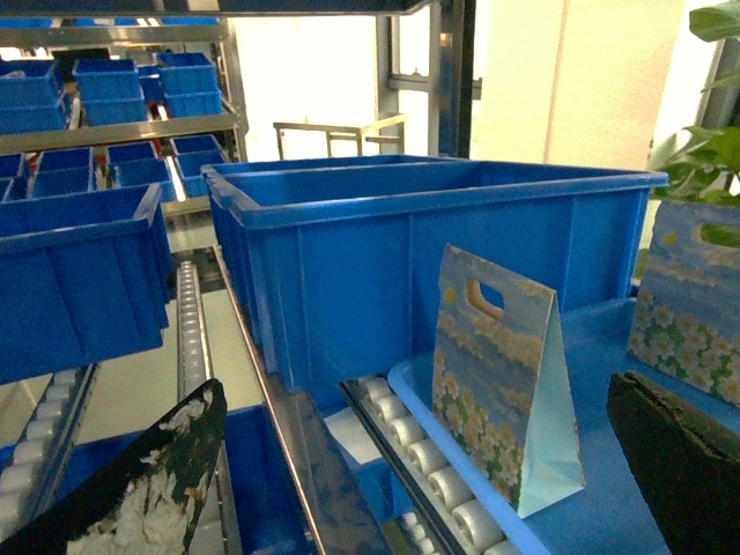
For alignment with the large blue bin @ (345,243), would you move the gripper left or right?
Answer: Left
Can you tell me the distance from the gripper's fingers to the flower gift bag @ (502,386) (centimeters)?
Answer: ~22.3 centimeters
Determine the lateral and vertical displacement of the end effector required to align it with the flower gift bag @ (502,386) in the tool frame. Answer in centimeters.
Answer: Right by 7.2 centimeters / down by 14.2 centimeters
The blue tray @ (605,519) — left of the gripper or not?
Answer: No
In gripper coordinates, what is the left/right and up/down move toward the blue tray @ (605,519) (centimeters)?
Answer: Right by 13.7 centimeters / down by 21.2 centimeters
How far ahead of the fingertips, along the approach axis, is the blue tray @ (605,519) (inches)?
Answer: ~4.2 inches
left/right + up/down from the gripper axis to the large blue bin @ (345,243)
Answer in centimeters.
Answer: Left by 3.8 centimeters / down by 10.0 centimeters
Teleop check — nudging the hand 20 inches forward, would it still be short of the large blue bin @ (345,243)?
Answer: No
